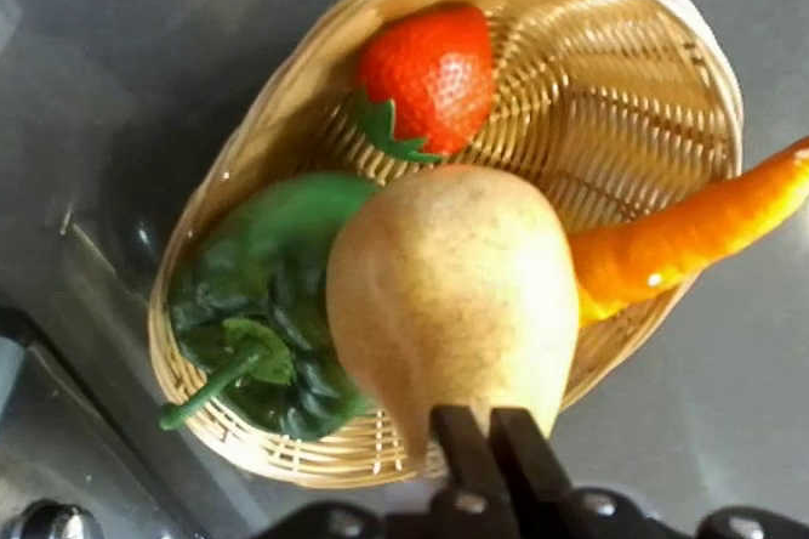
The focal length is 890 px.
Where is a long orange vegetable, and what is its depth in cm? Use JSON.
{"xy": [698, 236], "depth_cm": 25.3}
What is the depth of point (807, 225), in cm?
36.0
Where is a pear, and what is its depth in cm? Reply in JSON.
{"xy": [454, 285], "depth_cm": 18.7}
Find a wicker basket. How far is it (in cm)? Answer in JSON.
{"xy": [604, 98], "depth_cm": 30.6}
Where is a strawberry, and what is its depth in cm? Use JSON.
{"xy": [436, 74], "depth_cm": 26.2}
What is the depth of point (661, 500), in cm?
47.8
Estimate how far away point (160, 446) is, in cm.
44.3
